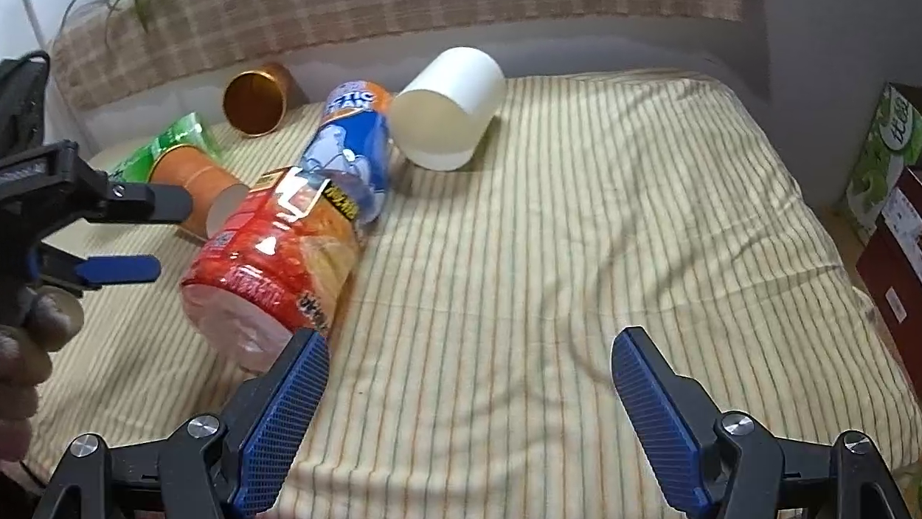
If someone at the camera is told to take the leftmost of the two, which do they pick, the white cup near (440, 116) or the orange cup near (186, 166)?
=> The orange cup
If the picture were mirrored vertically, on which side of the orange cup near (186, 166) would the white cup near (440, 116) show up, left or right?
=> Right
